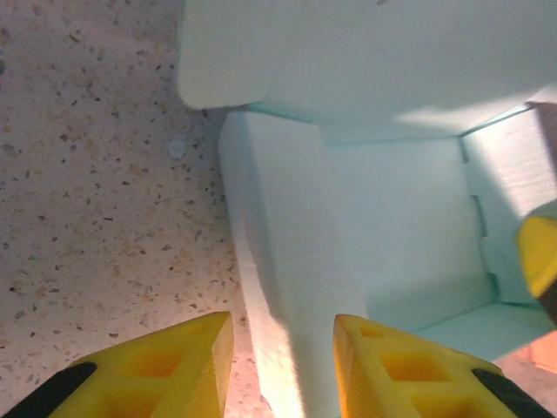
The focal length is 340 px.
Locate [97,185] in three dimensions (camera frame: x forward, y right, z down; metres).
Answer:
(0.127, -0.068, -0.009)

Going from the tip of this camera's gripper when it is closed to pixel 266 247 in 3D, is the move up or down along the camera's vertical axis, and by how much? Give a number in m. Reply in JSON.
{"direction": "up", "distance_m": 0.022}

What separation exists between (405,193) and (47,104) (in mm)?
166

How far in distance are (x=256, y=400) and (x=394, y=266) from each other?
94 millimetres

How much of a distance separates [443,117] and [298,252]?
0.110 meters

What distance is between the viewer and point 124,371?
63 millimetres

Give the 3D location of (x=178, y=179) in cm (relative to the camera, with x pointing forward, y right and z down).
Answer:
(14.0, -4.1, -1.2)

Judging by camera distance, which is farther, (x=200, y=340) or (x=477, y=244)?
(x=477, y=244)

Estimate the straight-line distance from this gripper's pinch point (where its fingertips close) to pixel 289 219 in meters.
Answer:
0.034

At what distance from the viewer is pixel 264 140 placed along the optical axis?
0.107m

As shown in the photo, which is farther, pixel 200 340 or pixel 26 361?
pixel 26 361

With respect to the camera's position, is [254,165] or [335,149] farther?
[335,149]

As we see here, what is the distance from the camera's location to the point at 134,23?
0.442ft

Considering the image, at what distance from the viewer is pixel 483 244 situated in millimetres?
202

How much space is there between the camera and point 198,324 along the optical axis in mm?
82

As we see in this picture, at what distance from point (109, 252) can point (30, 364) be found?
45mm

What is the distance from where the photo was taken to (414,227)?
184 millimetres

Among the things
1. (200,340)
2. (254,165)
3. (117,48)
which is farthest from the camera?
(117,48)

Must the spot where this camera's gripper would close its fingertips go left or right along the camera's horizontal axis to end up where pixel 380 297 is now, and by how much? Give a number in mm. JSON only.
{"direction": "right", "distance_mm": 51}

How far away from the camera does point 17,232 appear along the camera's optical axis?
0.116 m

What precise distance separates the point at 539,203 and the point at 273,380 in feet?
0.513

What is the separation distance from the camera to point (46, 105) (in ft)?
0.397

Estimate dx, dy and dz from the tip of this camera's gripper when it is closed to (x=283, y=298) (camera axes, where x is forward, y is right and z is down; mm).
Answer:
(10, 0, -7)

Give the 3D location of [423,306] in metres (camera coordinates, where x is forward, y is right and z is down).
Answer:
(0.184, 0.079, 0.054)

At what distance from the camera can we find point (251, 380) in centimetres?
15.0

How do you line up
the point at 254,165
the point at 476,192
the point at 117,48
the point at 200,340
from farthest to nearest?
the point at 476,192
the point at 117,48
the point at 254,165
the point at 200,340
